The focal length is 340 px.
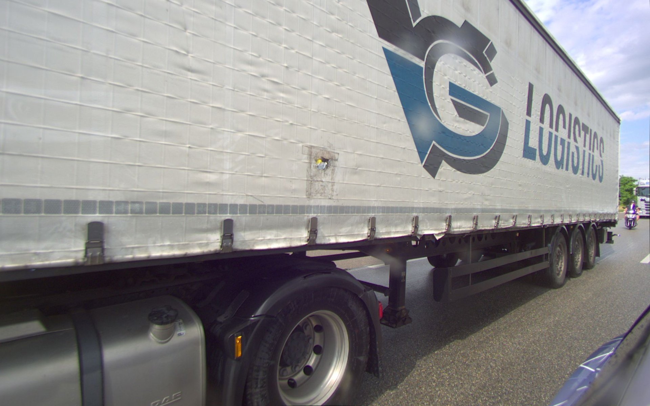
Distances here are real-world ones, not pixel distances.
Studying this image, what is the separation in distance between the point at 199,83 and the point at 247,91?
0.25 m

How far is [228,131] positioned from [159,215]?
0.47m

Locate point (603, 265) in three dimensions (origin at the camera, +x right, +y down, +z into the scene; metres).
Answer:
(6.46, 1.47, 7.69)

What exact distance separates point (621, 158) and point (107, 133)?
1238cm

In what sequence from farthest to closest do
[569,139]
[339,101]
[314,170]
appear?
[569,139] > [339,101] > [314,170]

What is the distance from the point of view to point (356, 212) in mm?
2219

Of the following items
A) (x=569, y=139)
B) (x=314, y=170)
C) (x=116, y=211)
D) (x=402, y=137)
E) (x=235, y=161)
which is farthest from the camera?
(x=569, y=139)

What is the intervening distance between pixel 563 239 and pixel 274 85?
627 cm

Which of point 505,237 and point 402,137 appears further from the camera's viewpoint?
point 505,237

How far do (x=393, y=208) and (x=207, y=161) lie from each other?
144cm

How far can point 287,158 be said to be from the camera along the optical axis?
168cm

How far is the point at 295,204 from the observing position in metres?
1.78

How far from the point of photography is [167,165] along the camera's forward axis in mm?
1373

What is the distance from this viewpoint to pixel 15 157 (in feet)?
3.67

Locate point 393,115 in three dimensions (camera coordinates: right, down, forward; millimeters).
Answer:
(545, -603, 2524)

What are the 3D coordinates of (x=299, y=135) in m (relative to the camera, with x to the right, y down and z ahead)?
(-0.11, -0.32, 1.77)

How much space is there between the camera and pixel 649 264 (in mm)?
7935

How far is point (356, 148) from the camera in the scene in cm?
225

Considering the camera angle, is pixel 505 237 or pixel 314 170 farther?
pixel 505 237

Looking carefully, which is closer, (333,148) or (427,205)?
(333,148)

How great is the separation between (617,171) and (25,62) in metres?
11.9

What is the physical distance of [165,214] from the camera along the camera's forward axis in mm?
1438

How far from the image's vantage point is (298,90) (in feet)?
5.78
